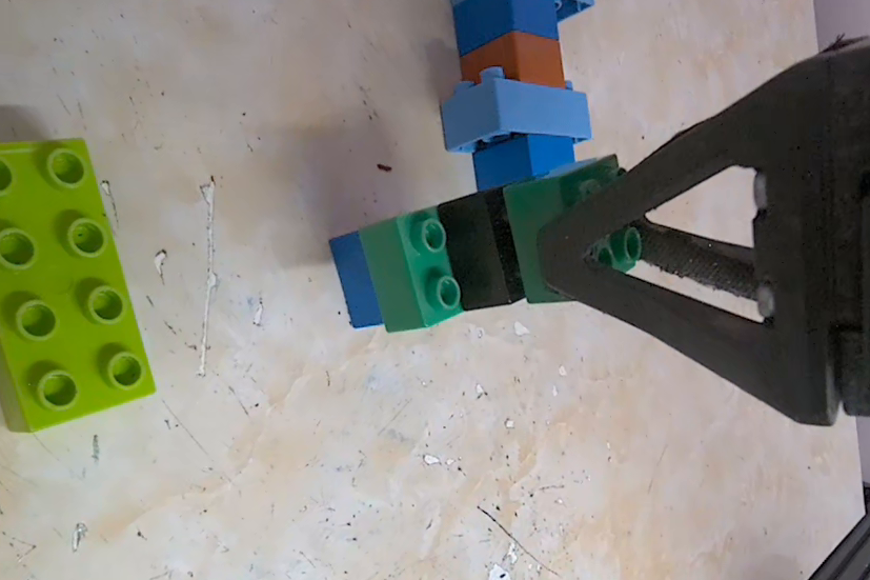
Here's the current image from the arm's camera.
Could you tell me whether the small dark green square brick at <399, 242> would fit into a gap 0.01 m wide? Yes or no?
no
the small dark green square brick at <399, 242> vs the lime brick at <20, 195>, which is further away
small dark green square brick
